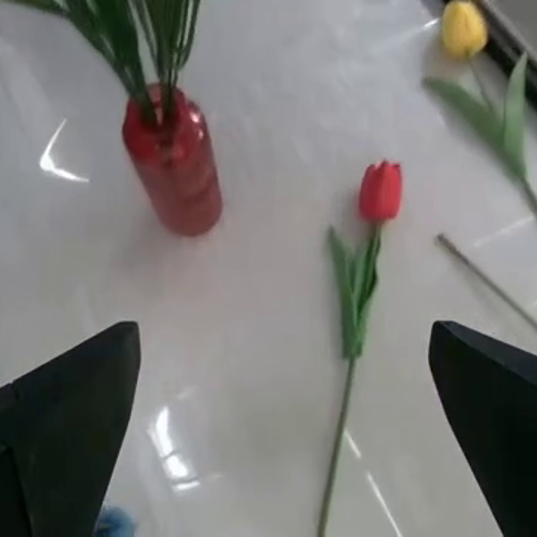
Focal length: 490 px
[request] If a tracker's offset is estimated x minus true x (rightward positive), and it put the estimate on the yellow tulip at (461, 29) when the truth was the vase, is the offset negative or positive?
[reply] positive
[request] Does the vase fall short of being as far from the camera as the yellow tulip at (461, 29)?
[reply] yes
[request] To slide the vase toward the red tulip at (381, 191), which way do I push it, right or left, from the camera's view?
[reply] right
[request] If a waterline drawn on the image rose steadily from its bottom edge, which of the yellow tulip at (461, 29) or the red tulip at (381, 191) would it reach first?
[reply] the red tulip
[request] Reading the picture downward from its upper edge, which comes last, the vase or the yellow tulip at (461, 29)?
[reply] the vase
